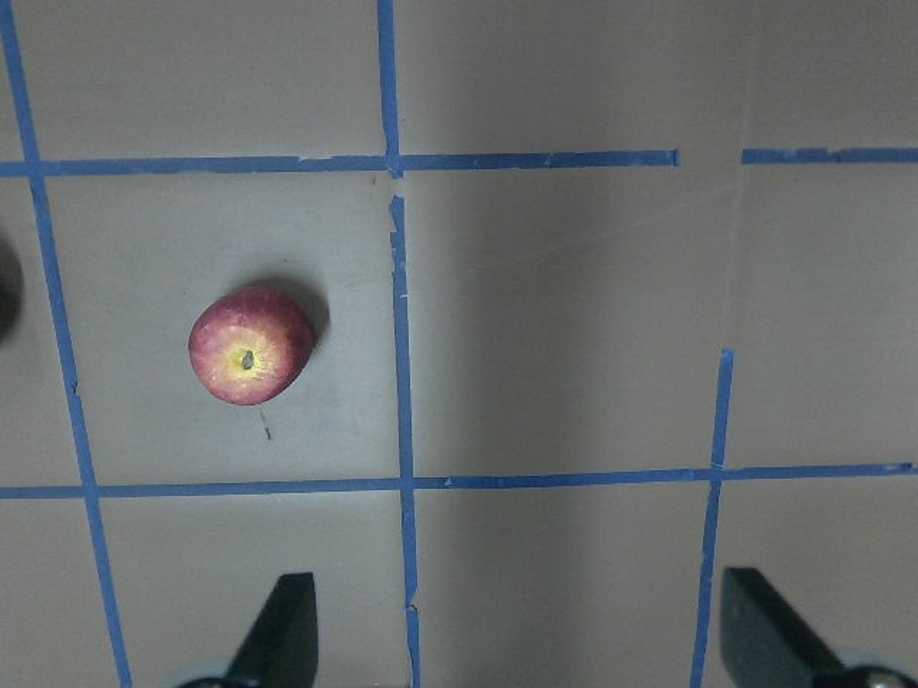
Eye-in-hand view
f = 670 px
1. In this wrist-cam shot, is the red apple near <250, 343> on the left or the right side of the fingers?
Left.
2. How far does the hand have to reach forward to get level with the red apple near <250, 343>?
Roughly 25.5 cm.
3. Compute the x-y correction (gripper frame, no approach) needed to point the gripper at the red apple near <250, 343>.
Left by 14.6 cm and up by 3.1 cm.
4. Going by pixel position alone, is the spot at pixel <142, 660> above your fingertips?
No.
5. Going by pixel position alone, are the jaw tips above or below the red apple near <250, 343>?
Below.
